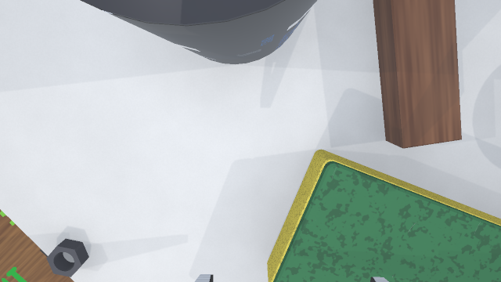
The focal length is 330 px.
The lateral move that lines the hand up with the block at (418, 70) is 5.6 cm right.
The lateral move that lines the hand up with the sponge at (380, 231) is 4.1 cm right.
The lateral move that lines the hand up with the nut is 11.6 cm left.
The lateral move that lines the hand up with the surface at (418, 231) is 5.7 cm right.
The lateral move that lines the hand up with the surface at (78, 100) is 10.1 cm left.
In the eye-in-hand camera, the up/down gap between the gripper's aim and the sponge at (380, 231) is 0.6 cm up.
